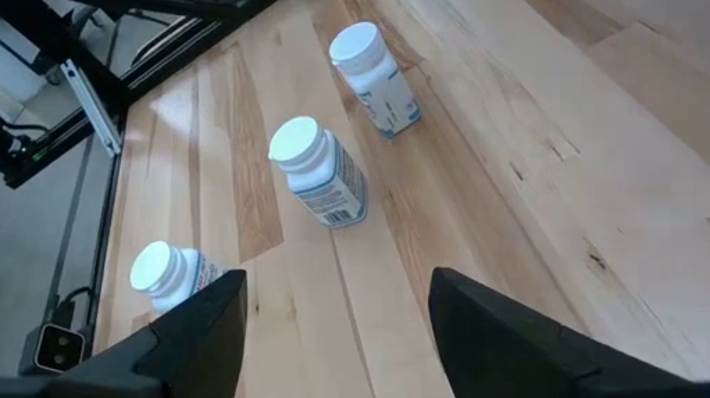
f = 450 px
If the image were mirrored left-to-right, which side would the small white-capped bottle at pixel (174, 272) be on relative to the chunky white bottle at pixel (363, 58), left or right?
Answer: right
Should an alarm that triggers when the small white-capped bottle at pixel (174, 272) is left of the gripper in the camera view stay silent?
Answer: no
